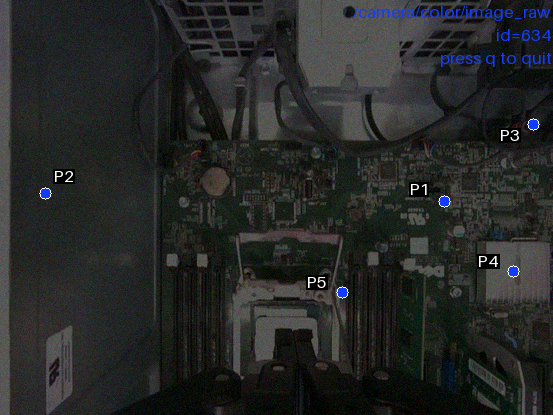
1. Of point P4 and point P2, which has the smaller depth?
point P2
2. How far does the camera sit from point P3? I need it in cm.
25.0 centimeters
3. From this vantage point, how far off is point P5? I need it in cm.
24.4 centimeters
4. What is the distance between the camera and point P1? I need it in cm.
24.4 centimeters
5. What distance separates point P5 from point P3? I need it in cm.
18.8 centimeters
